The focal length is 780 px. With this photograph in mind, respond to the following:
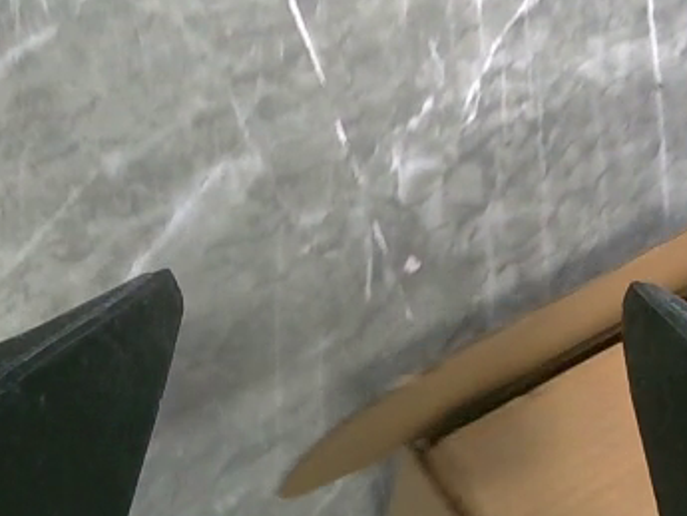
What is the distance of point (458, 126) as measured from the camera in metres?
0.314

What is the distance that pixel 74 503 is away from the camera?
0.116 meters

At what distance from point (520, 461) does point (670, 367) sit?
78 millimetres

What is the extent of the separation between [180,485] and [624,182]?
8.99 inches

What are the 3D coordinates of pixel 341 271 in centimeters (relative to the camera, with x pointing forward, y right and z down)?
(28.4, 0.0, 0.5)

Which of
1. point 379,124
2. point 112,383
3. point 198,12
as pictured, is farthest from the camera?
point 379,124

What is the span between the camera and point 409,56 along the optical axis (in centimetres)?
30.9

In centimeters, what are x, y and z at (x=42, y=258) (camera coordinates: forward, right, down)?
(24.5, -9.0, -0.1)

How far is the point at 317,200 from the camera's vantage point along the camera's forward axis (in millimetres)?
284

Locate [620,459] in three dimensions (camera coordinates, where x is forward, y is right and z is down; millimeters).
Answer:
(186, 67, 49)

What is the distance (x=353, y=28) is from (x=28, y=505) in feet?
0.768

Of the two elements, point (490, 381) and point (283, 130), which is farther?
point (283, 130)

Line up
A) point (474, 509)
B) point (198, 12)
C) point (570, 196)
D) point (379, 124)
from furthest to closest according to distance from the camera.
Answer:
point (570, 196) > point (379, 124) > point (198, 12) > point (474, 509)

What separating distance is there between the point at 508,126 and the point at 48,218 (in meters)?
0.183

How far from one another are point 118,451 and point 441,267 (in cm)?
18.8

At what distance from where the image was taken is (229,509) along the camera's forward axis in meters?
0.258

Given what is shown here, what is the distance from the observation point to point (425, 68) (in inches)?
12.24

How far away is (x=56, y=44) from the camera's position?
0.836 feet

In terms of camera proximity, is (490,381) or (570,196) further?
(570,196)

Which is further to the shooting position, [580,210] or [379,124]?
[580,210]

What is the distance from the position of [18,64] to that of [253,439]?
0.459 feet

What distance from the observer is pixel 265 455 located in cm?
26.5

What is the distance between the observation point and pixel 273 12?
287 mm
